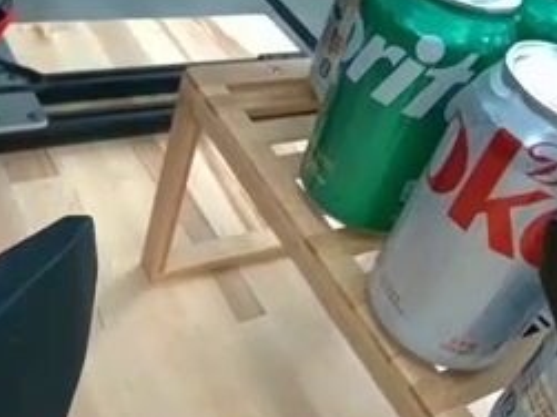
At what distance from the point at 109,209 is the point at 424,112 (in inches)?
12.48

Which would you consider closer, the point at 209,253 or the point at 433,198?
the point at 433,198

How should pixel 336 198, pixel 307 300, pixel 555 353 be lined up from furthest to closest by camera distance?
pixel 307 300 → pixel 336 198 → pixel 555 353

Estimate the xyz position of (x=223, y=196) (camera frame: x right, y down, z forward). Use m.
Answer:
(-0.045, -0.011, 0.584)

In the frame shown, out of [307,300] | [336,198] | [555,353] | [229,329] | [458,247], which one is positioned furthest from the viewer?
[307,300]

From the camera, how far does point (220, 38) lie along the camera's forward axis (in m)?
0.766

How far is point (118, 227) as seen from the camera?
528 millimetres

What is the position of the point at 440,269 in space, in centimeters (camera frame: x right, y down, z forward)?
(5.9, 2.1, 26.5)

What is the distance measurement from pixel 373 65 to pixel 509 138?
7.3 cm

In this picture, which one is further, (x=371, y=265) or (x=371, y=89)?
(x=371, y=265)

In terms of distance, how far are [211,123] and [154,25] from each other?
1.324 feet

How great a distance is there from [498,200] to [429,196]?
0.031 m

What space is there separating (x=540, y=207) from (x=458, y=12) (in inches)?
3.25

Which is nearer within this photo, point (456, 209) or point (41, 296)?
point (41, 296)

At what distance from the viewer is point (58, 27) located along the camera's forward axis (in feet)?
2.288

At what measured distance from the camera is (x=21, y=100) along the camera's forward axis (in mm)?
555

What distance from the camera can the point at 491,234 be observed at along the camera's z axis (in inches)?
9.61

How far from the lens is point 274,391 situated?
466 millimetres

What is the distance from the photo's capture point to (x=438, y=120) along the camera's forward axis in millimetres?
286

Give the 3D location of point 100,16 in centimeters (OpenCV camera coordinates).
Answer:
(-56.3, -60.9, 223.0)

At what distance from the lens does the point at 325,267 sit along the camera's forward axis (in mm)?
321

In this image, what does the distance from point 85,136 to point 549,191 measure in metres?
0.430

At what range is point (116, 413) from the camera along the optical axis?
1.398 feet
